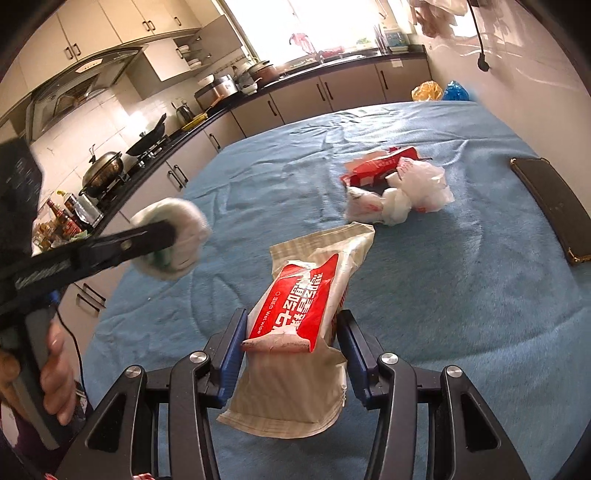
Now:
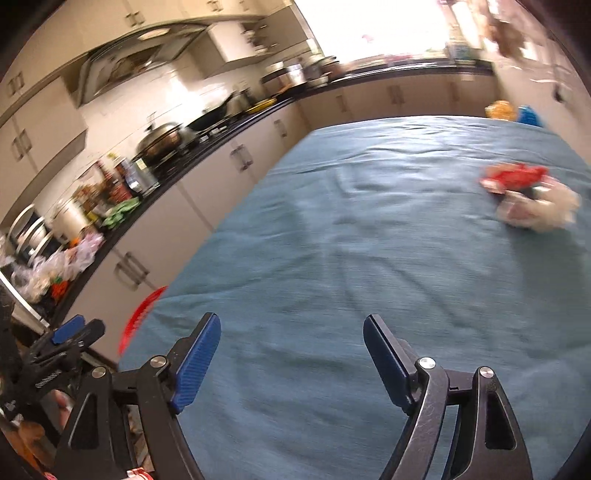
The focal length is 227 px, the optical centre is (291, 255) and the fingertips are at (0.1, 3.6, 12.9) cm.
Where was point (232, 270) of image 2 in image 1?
[138, 293]
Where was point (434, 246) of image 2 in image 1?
[263, 258]
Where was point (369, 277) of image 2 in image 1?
[208, 292]
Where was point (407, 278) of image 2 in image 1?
[233, 290]
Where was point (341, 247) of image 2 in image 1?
[198, 267]
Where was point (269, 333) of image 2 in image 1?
[150, 340]
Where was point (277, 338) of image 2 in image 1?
[154, 343]
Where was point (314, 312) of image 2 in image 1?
[174, 322]
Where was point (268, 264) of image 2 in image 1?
[157, 286]
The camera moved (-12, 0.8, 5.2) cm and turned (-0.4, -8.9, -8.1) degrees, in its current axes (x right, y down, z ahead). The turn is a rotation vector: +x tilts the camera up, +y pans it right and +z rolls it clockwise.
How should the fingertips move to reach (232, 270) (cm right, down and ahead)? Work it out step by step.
Same point in image 1: (138, 293)
Lens distortion: too large to triangulate
Estimated depth ≈ 26.1 cm
Right of the camera = (x − centre x) × depth ÷ focal length = (232 − 291) × 26.1 ÷ 227 = -6.8 cm
Down from the camera = (y − centre y) × depth ÷ focal length = (270 − 255) × 26.1 ÷ 227 = 1.7 cm
From the fingertips = (right, down, depth) − fingertips = (-6.8, 1.7, 26.1) − (0.1, 3.6, 12.9) = (-6.9, -1.9, 13.2) cm
Between the fingers? no
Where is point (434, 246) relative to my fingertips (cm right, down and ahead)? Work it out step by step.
Same point in image 1: (263, 258)
Lens distortion: too large to triangulate
Estimated depth ≈ 17.3 cm
Right of the camera ≈ 12.7 cm
Down from the camera ≈ -0.8 cm
From the fingertips = (right, down, depth) − fingertips = (12.7, -0.8, 17.3) − (0.1, 3.6, 12.9) = (12.6, -4.4, 4.4) cm
Between the fingers? no
